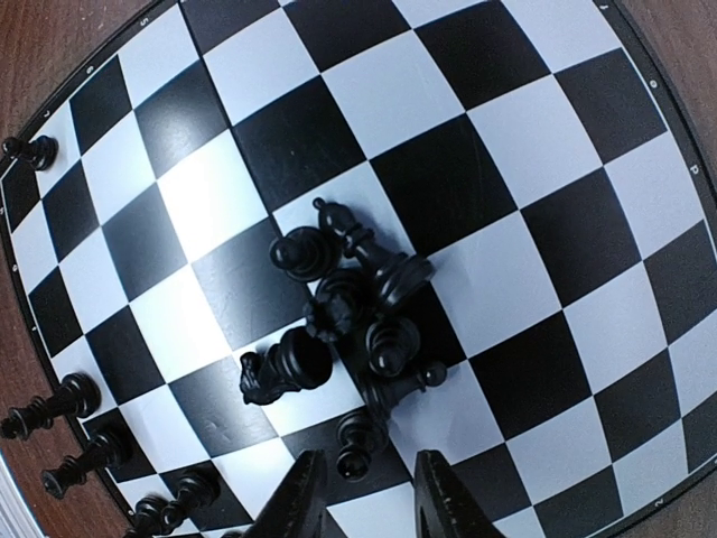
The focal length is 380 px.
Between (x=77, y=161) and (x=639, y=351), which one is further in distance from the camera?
(x=77, y=161)

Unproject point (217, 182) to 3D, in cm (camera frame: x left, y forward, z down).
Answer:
(4.5, 11.0, -2.6)

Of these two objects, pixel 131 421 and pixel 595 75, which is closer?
pixel 595 75

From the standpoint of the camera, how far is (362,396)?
0.11m

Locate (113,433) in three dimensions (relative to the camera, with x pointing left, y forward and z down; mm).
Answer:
(101, 121, 68)

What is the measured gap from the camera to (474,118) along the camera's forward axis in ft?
0.33

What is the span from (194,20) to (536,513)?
0.703 ft

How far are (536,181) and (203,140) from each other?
0.10 metres

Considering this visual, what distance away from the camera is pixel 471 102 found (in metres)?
0.10

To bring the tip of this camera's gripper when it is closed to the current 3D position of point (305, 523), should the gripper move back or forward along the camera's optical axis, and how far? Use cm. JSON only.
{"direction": "back", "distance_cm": 2.4}

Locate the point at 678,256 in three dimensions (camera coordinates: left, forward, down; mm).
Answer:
(-101, 94, -3)

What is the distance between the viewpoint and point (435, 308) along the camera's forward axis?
10.5cm

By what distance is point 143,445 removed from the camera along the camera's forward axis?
4.80 inches

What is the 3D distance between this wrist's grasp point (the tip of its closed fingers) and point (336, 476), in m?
0.03

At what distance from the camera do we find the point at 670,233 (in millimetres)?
94

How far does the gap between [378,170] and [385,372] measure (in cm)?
5.4

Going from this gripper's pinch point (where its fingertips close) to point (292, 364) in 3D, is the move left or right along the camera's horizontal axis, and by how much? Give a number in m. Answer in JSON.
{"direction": "left", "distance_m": 0.020}

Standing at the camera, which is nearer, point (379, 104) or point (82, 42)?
point (379, 104)

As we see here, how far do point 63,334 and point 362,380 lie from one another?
0.422 ft

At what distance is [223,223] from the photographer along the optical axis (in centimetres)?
11.1

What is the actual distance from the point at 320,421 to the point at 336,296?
2.04 inches

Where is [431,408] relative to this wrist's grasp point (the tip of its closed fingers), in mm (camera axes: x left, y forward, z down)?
(-18, 14, -12)

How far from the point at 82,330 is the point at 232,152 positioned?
3.74 inches

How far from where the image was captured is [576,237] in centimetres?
9.8

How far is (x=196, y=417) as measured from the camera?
0.12 m
